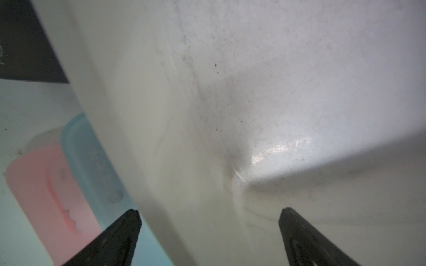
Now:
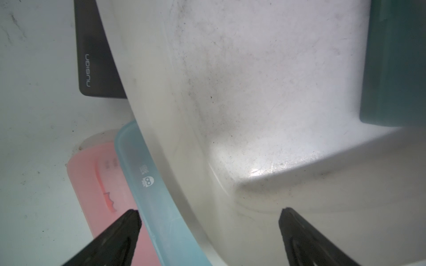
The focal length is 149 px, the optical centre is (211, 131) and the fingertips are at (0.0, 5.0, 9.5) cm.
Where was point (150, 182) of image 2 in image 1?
[118, 197]
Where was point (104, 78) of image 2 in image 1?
[28, 52]
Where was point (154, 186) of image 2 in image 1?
[124, 203]
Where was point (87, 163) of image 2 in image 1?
[33, 171]
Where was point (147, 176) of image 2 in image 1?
[113, 190]
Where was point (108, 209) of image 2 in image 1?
[70, 230]
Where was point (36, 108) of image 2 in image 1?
out of view
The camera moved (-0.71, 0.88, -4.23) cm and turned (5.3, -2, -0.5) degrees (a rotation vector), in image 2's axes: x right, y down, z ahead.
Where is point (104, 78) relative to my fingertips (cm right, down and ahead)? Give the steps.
Match in image 1: (28, 52)
Lens distortion: small
Corrected for the turn = (28, 52) rotated by (-5.3, 2, 0.5) degrees = (48, 70)
Parallax in x = 48 - 104 = -56 px
Pixels from centre = 48 - 211 = -163 px
Depth = (focal length × move right - pixels from centre × move ahead) / parallax = (149 × (-0.71) - (-163) × (-4.23)) / (-56) = (-105.79 - 689.49) / (-56) = -795.28 / (-56) = 14.2 cm
Right of the camera ≈ -10.2 cm
Down from the camera ≈ -4.7 cm
From the fingertips = (right, down, depth) - fingertips = (-10.2, -4.7, 14.2) - (0.0, 5.0, 9.5) = (-10.2, -9.7, 4.7) cm
Would the fingertips close on that exact spot? no
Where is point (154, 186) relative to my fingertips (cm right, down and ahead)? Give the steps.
Match in image 1: (124, 203)
Lens distortion: small
Corrected for the turn = (124, 203) rotated by (-5.3, 2, 0.5) degrees = (126, 218)
Parallax in y = 218 - 186 = 32 px
Pixels from centre = 218 - 131 = 87 px
Depth = (focal length × move down - pixels from centre × move ahead) / parallax = (149 × 0.88 - 87 × (-4.23)) / 32 = (131.12 - (-368.01)) / 32 = 499.13 / 32 = 15.6 cm
Right of the camera ≈ -6.0 cm
Down from the camera ≈ 5.4 cm
From the fingertips = (right, down, depth) - fingertips = (-6.0, 5.4, 15.6) - (0.0, 5.0, 9.5) = (-6.0, 0.4, 6.1) cm
Would the fingertips close on that exact spot? no
